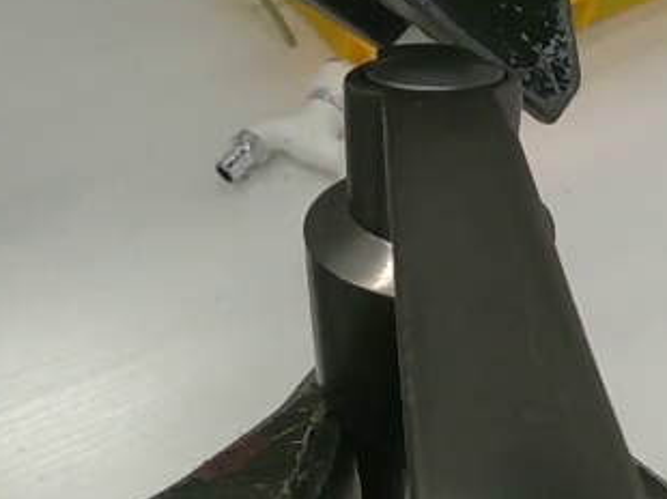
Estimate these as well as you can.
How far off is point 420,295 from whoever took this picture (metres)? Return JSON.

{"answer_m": 0.077}

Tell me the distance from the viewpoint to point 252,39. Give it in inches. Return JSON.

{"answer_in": 23.1}

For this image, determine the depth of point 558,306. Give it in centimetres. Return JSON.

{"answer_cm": 7.5}

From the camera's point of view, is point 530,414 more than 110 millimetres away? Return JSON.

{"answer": false}

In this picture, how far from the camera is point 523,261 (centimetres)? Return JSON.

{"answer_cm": 7.9}

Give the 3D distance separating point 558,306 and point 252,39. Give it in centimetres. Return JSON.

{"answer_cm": 53.8}

